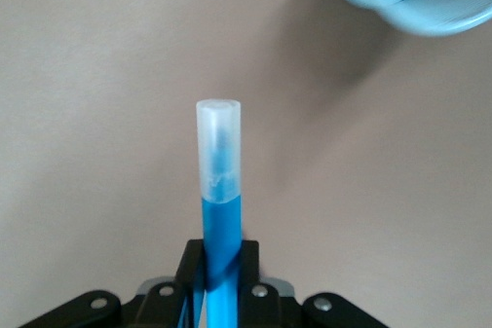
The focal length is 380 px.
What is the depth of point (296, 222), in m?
0.357
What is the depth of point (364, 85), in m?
0.308
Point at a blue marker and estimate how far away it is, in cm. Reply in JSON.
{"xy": [218, 115], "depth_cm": 13.7}
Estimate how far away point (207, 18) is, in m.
0.282
